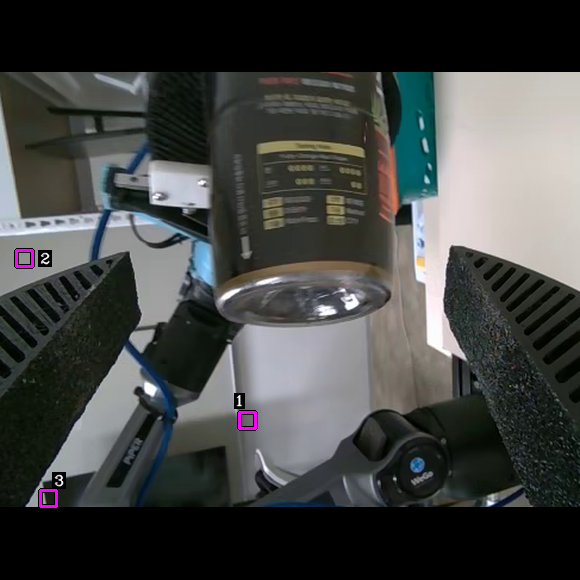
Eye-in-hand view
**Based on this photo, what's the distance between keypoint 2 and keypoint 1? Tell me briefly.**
About 1.44 m.

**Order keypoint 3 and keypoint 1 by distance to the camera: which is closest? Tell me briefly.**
The closer one is keypoint 3.

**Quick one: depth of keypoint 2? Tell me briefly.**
Looks like 2.35 m.

